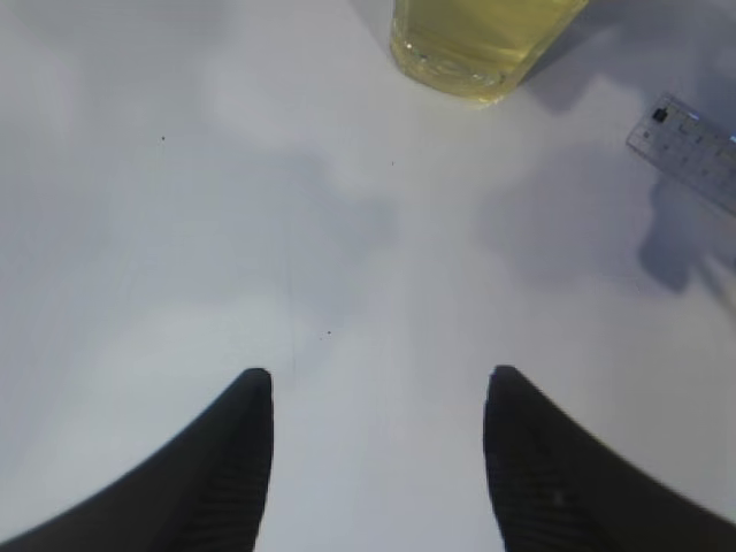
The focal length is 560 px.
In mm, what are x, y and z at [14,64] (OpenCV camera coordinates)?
(-160, -87, 258)

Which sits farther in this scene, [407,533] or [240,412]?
[407,533]

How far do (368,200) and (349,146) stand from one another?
26 millimetres

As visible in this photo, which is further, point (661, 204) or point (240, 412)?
point (661, 204)

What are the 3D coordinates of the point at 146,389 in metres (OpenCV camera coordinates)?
(-0.100, 0.059, 0.257)

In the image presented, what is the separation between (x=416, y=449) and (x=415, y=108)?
153mm

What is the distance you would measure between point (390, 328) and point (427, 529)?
91 mm

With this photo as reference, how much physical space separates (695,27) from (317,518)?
277 millimetres

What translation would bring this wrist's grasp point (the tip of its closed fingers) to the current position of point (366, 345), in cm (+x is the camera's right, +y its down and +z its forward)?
(-0.3, 0.8, 13.5)

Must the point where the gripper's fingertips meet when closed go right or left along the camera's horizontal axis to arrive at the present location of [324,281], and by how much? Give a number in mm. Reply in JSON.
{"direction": "left", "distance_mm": 22}

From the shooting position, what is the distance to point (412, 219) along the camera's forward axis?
25.6 centimetres

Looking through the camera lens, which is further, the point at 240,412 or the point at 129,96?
the point at 129,96

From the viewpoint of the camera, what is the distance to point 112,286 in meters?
0.257

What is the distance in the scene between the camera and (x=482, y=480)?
0.835 feet

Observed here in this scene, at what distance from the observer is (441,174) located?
25.6cm

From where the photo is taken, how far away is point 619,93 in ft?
0.836

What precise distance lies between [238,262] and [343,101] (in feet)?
0.286

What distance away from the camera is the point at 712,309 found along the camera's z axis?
0.833 feet

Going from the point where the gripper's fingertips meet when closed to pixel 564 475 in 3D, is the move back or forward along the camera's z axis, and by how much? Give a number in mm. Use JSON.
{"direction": "back", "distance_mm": 42}

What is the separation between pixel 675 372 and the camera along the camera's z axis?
254 millimetres

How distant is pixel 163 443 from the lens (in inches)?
10.10

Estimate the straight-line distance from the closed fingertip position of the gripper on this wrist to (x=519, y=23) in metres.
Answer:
0.132

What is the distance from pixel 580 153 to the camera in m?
0.255

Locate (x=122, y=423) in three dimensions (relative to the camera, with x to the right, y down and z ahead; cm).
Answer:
(-11.1, 7.5, 25.7)

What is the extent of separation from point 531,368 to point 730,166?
125 mm
